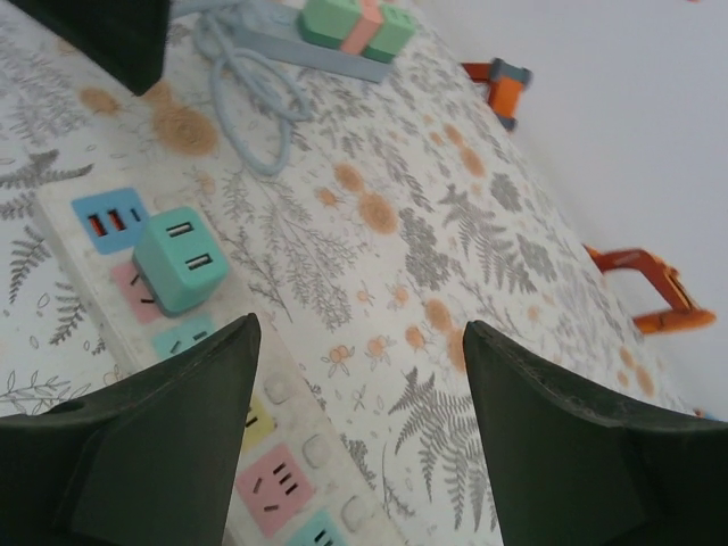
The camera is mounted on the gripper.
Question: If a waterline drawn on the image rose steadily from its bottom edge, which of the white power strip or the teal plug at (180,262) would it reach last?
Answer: The teal plug.

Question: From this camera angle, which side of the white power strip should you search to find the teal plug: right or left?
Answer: Left.

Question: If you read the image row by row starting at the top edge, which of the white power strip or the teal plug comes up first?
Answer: The teal plug.

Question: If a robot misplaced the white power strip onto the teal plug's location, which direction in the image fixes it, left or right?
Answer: Right.

